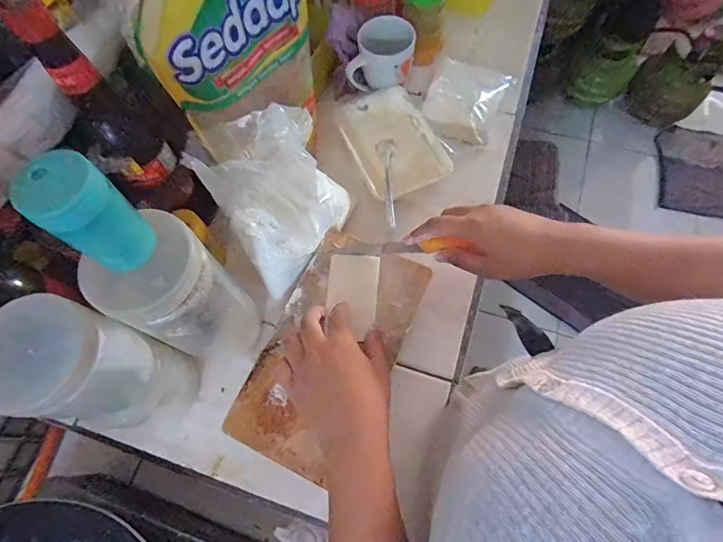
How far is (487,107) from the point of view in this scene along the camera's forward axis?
0.590 meters

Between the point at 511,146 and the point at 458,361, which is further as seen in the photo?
the point at 511,146

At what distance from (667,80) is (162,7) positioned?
1.860m

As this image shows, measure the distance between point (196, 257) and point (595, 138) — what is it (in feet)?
5.806

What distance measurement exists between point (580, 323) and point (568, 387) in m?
0.279

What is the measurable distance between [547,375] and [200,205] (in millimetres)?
442

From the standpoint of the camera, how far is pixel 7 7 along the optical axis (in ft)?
1.044

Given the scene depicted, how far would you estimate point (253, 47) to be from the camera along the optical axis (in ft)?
1.424

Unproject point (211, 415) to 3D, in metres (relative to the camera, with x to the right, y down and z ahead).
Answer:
(-0.173, 0.166, 0.496)

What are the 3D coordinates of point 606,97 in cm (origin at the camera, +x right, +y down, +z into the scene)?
(95.2, -67.4, 166.9)

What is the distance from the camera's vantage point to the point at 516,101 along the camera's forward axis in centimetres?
63.8

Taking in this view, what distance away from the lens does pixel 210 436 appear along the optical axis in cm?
48.5

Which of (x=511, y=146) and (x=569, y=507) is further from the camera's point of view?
(x=511, y=146)

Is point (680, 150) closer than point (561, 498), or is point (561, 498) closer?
point (561, 498)

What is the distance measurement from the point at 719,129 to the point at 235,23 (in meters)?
2.354

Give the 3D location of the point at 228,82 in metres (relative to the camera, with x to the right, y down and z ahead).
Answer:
(-0.134, -0.189, 0.431)

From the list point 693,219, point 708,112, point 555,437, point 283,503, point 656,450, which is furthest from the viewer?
point 708,112

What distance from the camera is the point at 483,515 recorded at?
8.33 inches

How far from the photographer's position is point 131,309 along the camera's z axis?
32.3 centimetres

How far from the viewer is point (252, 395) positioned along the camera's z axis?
1.442ft

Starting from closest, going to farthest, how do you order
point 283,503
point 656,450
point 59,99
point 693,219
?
point 656,450 → point 59,99 → point 283,503 → point 693,219

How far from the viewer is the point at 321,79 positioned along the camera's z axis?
0.646m

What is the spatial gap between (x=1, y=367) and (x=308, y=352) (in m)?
0.227
